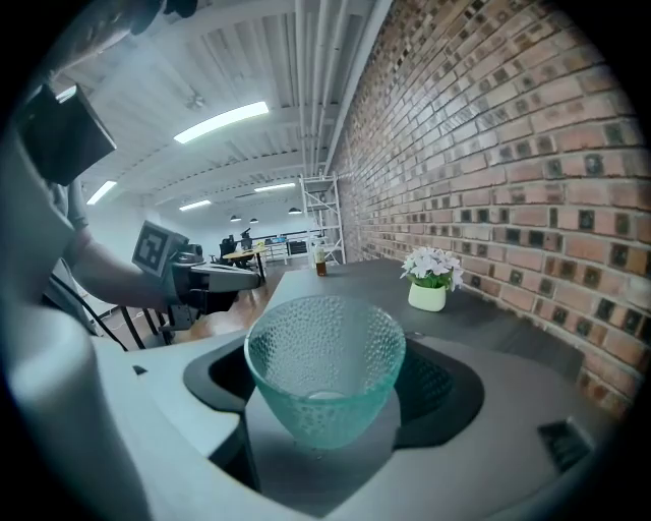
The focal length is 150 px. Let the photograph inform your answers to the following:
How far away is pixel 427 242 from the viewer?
68.2 cm

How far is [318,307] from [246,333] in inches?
2.15

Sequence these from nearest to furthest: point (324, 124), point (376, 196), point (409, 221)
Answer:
point (409, 221), point (376, 196), point (324, 124)

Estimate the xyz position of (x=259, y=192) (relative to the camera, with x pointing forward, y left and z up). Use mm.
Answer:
(4273, 2010, 1934)

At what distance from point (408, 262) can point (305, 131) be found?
2.426m

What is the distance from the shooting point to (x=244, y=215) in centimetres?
438.7

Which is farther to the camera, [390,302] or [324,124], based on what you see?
[324,124]

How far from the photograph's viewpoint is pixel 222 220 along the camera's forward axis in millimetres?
4296

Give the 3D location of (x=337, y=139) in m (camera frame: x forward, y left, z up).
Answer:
(1.962, -0.167, 1.731)

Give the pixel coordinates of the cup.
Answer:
(327, 407)

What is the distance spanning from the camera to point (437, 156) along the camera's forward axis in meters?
0.493

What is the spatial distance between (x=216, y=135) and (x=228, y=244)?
2416 millimetres

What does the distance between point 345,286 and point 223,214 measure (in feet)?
16.675

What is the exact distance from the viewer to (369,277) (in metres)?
0.803

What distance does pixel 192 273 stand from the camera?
0.176m

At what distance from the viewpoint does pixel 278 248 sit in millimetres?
4732

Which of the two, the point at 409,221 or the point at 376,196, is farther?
the point at 376,196

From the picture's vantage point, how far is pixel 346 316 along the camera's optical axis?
110 mm
